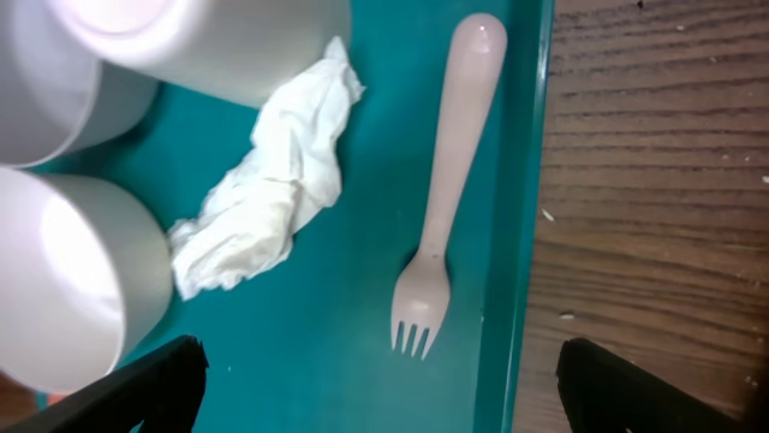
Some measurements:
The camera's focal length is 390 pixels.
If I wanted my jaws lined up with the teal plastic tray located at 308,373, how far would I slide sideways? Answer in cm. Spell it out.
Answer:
Left four centimetres.
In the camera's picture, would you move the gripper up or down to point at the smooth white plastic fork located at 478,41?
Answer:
Up.
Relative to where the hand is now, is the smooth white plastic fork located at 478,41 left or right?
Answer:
Right.
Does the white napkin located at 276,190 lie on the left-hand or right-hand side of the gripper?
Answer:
Left.
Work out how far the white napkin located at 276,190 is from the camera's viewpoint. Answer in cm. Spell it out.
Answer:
Eighteen centimetres.
